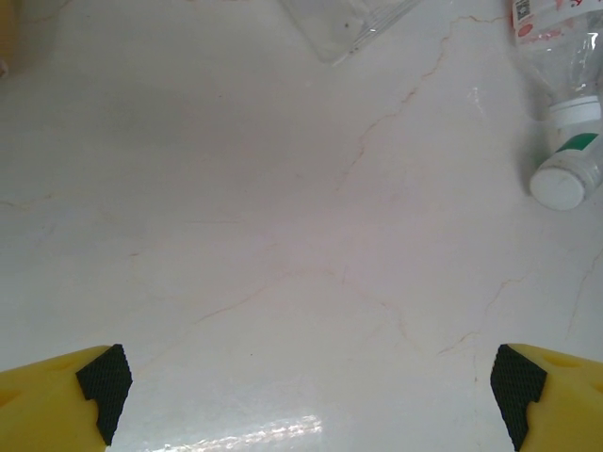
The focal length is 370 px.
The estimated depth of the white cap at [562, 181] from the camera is 10.7 inches.
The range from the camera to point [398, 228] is 9.6 inches.
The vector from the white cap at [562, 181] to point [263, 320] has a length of 9.5 inches.
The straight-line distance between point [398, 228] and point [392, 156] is 1.9 inches.
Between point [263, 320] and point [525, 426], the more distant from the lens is point [263, 320].
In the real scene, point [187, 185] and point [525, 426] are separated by 6.3 inches, point to point.
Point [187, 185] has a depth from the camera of 7.2 inches.
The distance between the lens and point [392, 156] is 9.6 inches.
